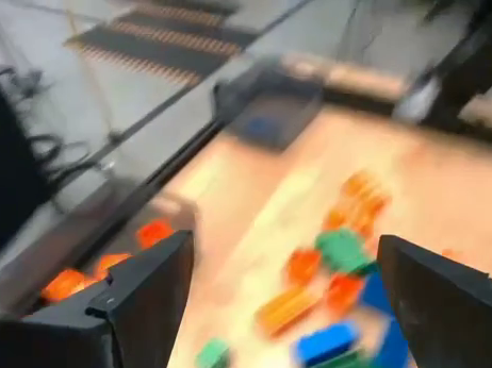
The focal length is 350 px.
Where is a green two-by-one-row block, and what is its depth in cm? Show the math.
Location: (347, 260)
Edge pixels: (329, 231), (360, 275)
Span in the image = √((360 − 329)² + (275 − 231)²) = 54 px
True span ≈ 6.5 cm
Distance = focal length × true span / span in the image = 350 × 6.5 / 54 = 42.1 cm
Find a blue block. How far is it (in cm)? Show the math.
Location: (322, 346)
Edge pixels: (296, 356), (357, 331)
Span in the image = √((357 − 296)² + (356 − 331)²) = 66 px
True span ≈ 6.8 cm
Distance = focal length × true span / span in the image = 350 × 6.8 / 66 = 36.1 cm
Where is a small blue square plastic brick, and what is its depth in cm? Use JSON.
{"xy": [374, 296], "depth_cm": 39.1}
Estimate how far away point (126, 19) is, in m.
3.315
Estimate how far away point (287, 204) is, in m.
0.519
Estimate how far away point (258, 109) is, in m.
0.701
